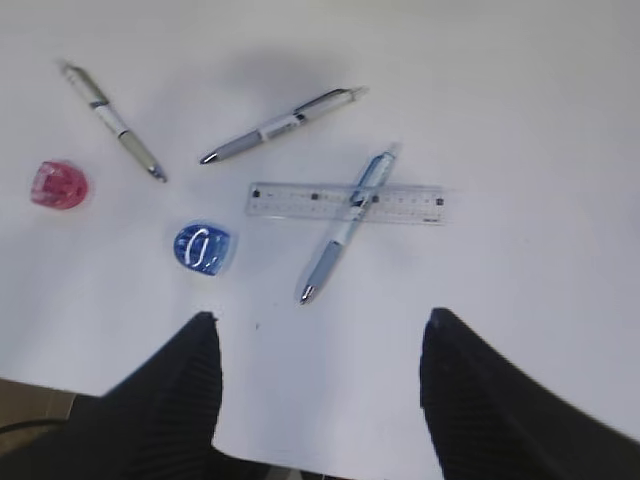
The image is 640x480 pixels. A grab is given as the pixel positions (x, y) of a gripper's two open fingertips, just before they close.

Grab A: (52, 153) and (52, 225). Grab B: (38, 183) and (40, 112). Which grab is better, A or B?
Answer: A

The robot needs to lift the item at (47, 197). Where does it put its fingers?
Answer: [[48, 222], [77, 155]]

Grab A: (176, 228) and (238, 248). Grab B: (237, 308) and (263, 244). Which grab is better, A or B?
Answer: A

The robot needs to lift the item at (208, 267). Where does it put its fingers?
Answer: [[192, 284], [214, 214]]

